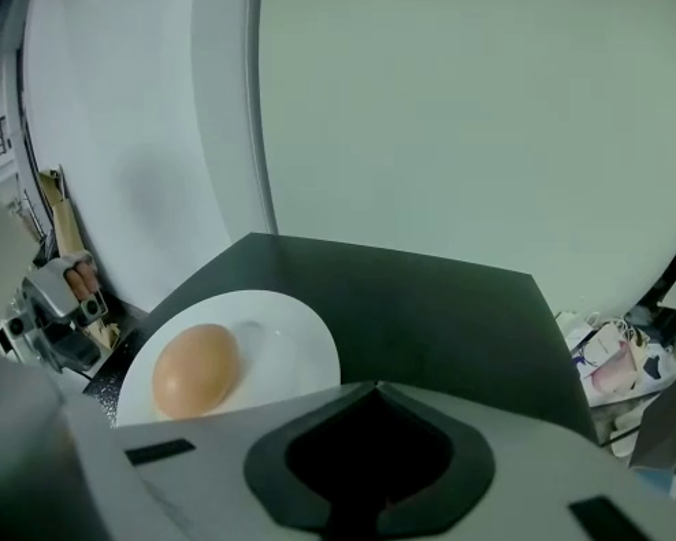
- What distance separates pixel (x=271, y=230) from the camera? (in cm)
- 57.9 centimeters
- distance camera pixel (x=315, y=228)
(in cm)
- 52.7 centimeters
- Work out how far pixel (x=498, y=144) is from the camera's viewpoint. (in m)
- 0.279 meters
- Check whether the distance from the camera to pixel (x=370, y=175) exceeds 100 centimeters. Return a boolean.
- false
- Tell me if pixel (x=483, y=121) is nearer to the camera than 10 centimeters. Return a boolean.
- false
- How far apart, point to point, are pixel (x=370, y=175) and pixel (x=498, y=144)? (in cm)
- 26.5 centimeters
